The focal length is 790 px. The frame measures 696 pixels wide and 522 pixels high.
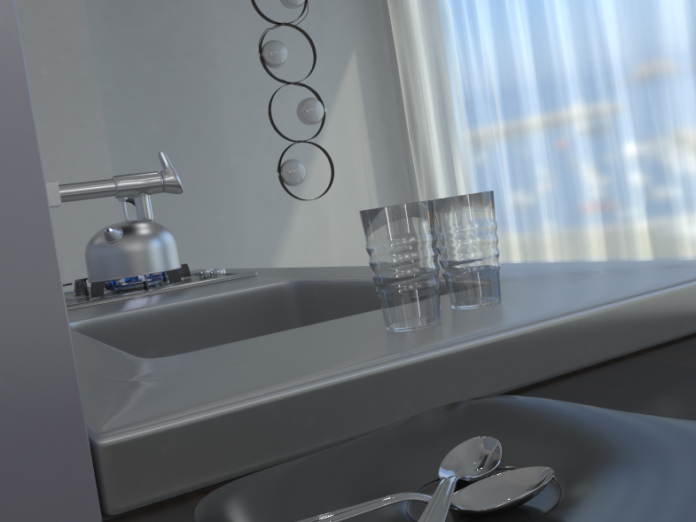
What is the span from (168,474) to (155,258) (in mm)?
1384

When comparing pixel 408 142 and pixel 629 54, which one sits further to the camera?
pixel 408 142

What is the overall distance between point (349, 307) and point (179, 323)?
35cm

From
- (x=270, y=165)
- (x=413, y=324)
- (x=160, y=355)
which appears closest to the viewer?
(x=413, y=324)

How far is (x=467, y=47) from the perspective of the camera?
464 centimetres

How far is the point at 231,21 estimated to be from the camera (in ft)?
16.5

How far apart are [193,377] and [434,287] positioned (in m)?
0.23

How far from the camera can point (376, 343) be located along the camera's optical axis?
2.30ft

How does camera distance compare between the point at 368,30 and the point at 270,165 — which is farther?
the point at 368,30

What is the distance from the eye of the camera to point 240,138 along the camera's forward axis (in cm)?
505

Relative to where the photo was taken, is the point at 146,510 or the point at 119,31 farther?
the point at 119,31

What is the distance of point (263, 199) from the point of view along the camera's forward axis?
5120mm

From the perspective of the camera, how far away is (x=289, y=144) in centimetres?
521

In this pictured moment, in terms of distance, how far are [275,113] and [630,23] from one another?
2.42m

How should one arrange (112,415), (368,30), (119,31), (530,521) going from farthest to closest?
(368,30), (119,31), (112,415), (530,521)

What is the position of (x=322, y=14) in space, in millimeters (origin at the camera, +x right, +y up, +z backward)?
(-175, 1681, -5324)

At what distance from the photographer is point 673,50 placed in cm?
339

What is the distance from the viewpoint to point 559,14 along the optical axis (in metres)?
3.94

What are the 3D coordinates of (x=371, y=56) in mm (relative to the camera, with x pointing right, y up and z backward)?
(163, 1442, -5491)

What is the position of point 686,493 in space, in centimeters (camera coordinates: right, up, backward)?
(14, -9, -31)

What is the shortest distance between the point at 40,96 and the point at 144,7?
52.8 inches

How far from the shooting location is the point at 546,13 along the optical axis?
405cm

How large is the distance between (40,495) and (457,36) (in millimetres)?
4496
